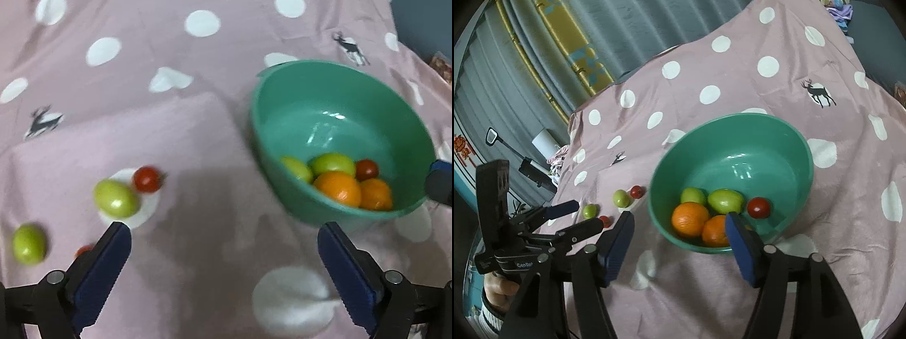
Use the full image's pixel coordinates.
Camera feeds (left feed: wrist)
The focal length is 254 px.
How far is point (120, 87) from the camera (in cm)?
35.1
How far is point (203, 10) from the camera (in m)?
0.46
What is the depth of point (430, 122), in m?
0.38
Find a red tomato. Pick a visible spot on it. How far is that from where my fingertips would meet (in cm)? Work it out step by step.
Where the fingertips would meet: pixel (224, 219), depth: about 13.1 cm
Red tomato: pixel (147, 179), depth: about 23.8 cm
Forward = object depth - fingertip depth = 23.8 - 13.1 = 10.7 cm
Right of the fingertips: about -7.5 cm
Down from the fingertips: about -1.0 cm
Total distance = sqrt(forward^2 + right^2 + down^2) = sqrt(10.7^2 + (-7.5)^2 + (-1.0)^2) = 13.1 cm
